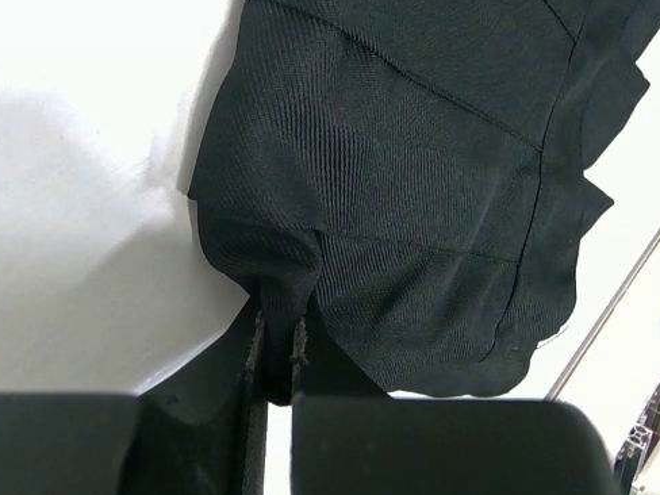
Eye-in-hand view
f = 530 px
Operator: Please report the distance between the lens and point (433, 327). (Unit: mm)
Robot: 205mm.
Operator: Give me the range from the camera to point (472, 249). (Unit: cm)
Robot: 21cm.
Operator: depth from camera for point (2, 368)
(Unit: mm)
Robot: 107mm.
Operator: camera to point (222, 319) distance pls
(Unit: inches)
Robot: 6in.
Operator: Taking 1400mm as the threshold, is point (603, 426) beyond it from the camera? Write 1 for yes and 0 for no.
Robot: 0
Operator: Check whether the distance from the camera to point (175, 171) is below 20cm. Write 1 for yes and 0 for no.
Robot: 1
